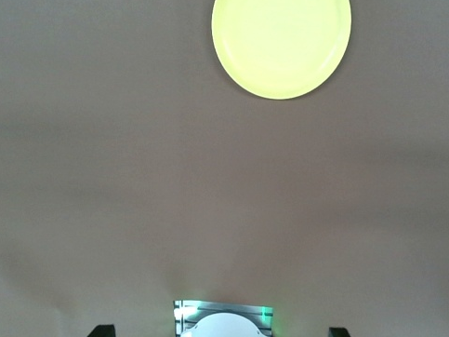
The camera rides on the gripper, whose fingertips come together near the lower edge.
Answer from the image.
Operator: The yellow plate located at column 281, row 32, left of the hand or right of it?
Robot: Right
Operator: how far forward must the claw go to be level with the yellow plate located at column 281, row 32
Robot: 35.4cm
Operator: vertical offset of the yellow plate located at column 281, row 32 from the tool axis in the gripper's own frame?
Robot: Up by 25.5cm
